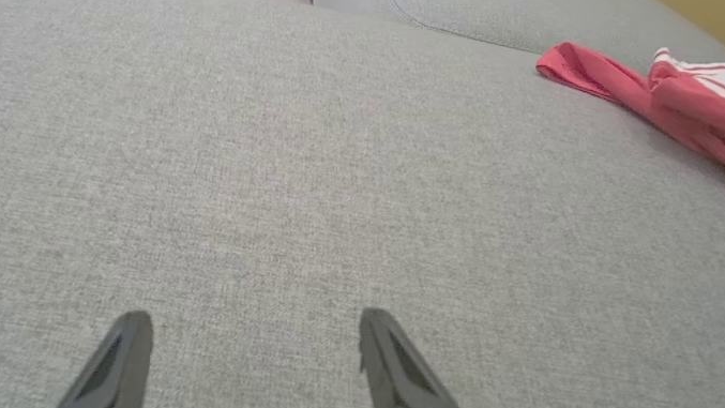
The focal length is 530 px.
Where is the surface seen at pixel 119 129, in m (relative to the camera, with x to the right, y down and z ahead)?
(-0.094, -0.030, 0.197)

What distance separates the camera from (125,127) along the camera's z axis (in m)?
0.20

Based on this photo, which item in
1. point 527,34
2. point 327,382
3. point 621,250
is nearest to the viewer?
point 327,382

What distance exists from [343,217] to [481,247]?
51 mm

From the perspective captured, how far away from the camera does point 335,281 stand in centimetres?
16.9

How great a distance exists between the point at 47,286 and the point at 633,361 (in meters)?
0.18

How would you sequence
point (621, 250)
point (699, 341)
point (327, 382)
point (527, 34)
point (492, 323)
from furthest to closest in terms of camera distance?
point (527, 34), point (621, 250), point (699, 341), point (492, 323), point (327, 382)

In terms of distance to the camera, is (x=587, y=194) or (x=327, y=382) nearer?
(x=327, y=382)

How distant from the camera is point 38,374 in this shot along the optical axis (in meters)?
0.12

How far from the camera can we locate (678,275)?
22.3 cm

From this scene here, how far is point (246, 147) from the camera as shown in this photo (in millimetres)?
211

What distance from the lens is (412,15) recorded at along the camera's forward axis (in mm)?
642

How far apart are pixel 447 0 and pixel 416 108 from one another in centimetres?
43.7

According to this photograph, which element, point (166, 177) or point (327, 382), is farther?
point (166, 177)

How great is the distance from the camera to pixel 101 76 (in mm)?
225

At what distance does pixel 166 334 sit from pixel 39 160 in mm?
87

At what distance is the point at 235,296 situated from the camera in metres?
0.15

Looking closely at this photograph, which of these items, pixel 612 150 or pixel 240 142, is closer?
pixel 240 142

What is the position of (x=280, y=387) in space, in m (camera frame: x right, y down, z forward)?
(-0.021, 0.049, 0.135)

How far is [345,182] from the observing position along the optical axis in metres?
0.21

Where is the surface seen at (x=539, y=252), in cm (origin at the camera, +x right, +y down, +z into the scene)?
(6.4, 1.9, 21.0)

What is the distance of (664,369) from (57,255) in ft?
0.64

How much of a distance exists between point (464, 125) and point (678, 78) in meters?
0.12
